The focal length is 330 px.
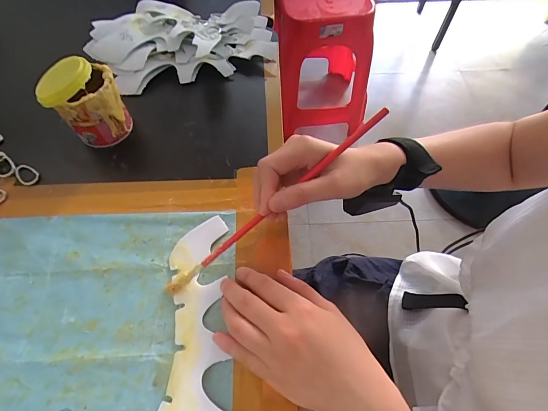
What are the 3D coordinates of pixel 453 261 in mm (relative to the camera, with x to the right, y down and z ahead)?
(249, 78, 454)

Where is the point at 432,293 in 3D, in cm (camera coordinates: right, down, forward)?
(21.1, 11.7, 43.6)

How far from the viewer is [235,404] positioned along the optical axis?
0.861ft

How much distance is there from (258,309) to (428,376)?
0.23 m

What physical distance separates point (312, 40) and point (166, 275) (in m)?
0.98

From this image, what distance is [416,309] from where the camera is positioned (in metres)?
0.41

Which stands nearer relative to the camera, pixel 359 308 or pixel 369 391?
pixel 369 391

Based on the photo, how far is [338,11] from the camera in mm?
1026

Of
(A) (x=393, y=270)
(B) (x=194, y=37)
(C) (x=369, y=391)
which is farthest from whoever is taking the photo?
(A) (x=393, y=270)

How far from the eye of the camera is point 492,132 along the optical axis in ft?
1.20

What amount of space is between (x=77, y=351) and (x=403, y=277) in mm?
412

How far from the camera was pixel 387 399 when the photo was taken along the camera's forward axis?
245 millimetres

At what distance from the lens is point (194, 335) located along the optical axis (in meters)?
0.29

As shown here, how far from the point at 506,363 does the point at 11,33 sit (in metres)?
0.90

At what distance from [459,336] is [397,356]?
0.08m

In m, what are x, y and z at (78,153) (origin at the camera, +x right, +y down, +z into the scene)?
(-0.237, -0.063, 0.396)

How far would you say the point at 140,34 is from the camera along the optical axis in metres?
0.46

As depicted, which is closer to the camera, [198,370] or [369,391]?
[369,391]

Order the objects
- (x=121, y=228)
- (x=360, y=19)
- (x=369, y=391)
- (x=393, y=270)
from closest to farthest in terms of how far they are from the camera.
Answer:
(x=369, y=391) < (x=121, y=228) < (x=393, y=270) < (x=360, y=19)

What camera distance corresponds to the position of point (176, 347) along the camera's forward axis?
11.20 inches

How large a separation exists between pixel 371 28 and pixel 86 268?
3.784 feet

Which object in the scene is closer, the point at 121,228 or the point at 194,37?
the point at 121,228

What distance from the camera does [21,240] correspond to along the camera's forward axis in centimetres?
33.6
